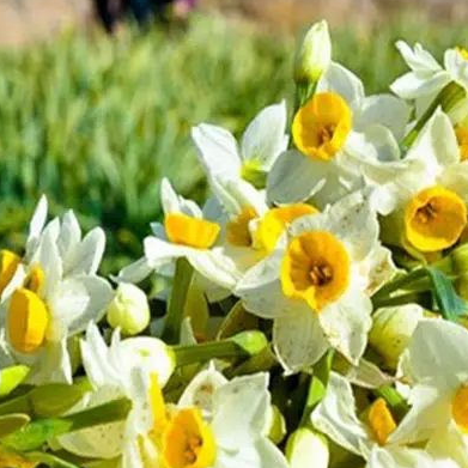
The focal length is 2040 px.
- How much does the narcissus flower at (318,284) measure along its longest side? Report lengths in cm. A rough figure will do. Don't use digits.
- four centimetres
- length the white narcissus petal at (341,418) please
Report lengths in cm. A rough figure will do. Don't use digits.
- two centimetres
